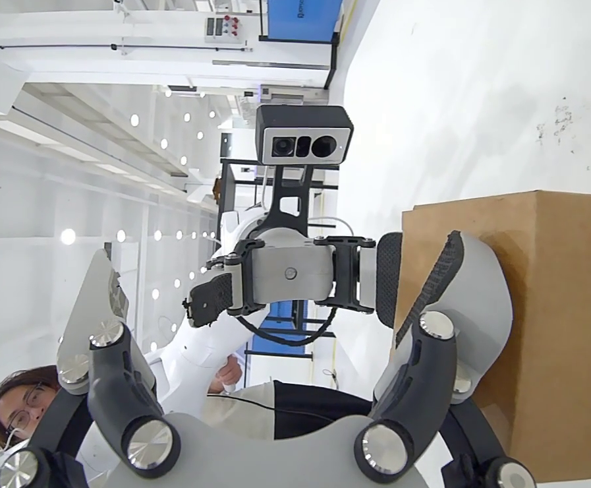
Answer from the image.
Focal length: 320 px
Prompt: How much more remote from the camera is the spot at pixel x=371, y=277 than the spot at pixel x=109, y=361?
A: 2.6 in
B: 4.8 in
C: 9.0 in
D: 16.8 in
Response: B

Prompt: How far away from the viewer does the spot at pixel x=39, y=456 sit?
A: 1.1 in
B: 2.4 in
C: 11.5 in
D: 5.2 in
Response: B

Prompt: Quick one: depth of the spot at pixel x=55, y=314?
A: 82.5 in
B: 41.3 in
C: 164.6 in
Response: C

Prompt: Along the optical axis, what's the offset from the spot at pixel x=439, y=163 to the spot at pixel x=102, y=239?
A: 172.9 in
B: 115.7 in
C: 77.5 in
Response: A

